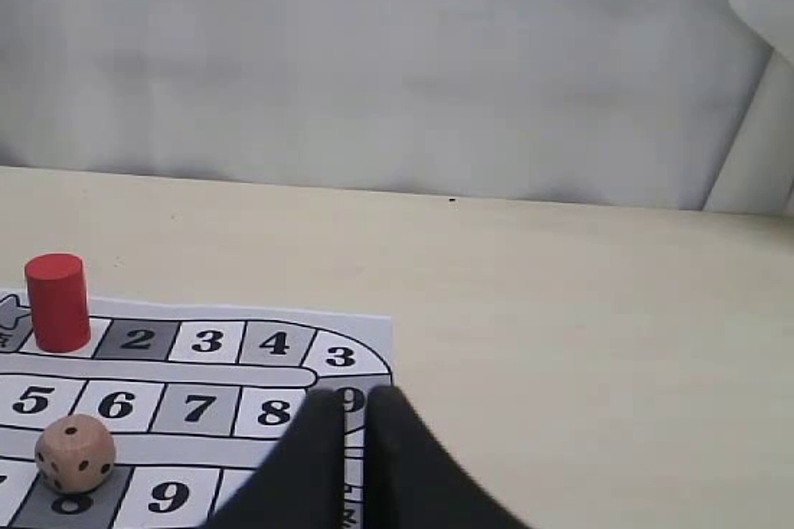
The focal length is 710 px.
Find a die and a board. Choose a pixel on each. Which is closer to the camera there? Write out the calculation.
Die: at (75, 453), depth ~ 34.6 cm
Board: at (208, 342), depth ~ 47.7 cm
Depths: 34.6 < 47.7
Closer to the camera: die
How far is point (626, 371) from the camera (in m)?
0.49
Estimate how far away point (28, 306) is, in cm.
49.7
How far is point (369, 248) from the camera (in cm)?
61.0
